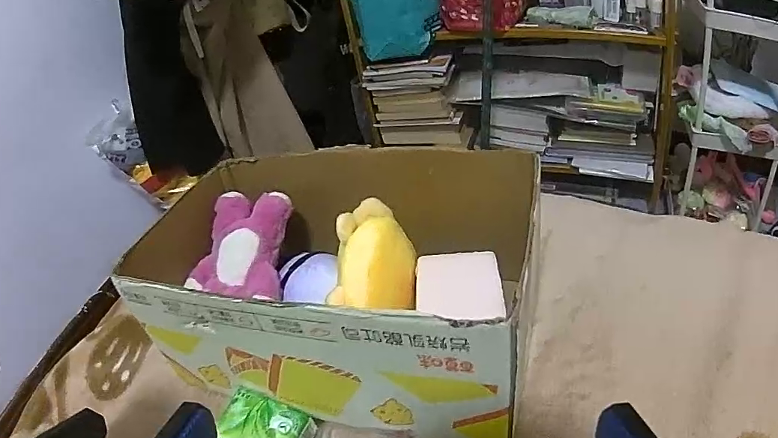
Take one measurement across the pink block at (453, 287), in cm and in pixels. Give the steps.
Physical size ≈ 5.0 cm
Opposite edges: (416, 287), (502, 287)
Apparent size = 502 - 416 = 86 px
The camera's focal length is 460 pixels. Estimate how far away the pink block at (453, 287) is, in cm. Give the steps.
Depth = focal length · physical size / apparent size = 460 · 5.0 / 86 = 26.7 cm
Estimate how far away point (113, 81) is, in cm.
93.8
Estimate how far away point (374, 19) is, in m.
0.841
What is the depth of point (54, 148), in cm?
85.1
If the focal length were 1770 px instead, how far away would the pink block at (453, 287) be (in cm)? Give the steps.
Depth = focal length · physical size / apparent size = 1770 · 5.0 / 86 = 102.9 cm
